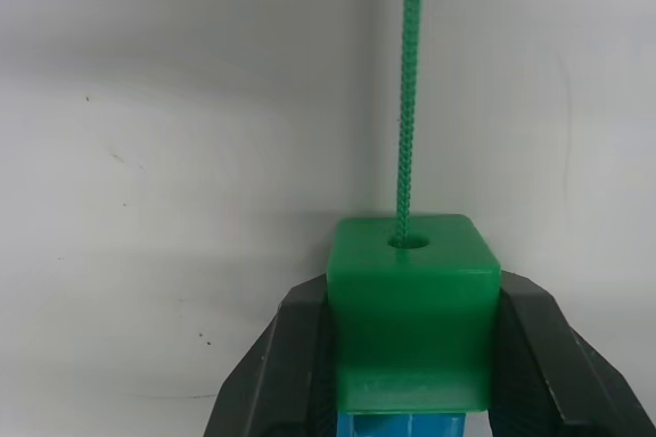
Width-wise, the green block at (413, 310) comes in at 0.027 meters.
